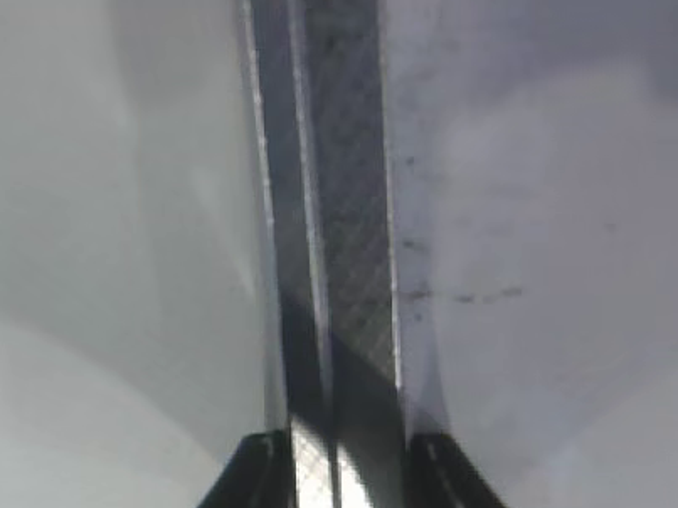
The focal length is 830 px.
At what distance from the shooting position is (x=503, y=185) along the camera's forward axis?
113 millimetres

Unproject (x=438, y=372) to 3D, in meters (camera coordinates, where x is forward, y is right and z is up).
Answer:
(0.121, 0.015, -0.017)

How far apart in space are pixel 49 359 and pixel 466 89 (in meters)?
0.068

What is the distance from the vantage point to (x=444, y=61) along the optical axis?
0.107m

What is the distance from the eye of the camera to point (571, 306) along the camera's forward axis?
0.393 feet

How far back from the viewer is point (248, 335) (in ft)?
0.387

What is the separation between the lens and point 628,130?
113mm

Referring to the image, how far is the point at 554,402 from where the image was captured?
12.4 cm

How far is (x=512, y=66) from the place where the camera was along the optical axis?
0.356 ft

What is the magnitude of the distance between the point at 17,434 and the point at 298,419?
4.1cm

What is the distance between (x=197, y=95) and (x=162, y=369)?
0.040 metres

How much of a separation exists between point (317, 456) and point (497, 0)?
68mm

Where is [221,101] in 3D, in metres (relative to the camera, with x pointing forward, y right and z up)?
(0.107, -0.015, 0.020)

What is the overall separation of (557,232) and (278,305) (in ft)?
0.132

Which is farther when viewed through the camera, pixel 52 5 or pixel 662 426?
pixel 662 426

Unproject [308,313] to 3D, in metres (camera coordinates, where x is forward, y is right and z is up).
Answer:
(0.116, -0.004, -0.008)

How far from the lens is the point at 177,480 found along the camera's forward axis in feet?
0.411

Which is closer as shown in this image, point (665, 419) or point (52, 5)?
point (52, 5)

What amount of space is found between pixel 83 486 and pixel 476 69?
0.272ft

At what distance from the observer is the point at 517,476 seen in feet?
0.417
